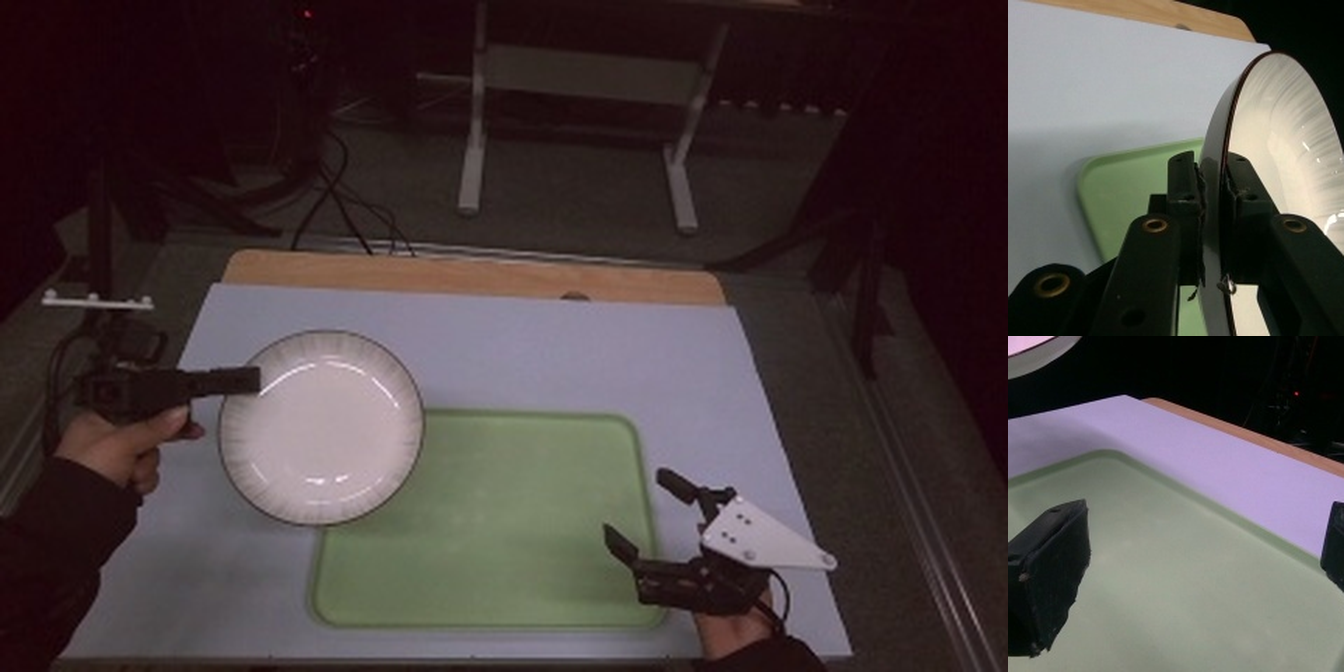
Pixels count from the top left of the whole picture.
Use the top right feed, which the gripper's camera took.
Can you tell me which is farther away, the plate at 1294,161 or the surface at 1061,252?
the surface at 1061,252
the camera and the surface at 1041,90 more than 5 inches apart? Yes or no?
yes
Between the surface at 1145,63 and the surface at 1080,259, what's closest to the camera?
the surface at 1080,259
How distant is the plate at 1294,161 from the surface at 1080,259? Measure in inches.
roughly 7.6 inches
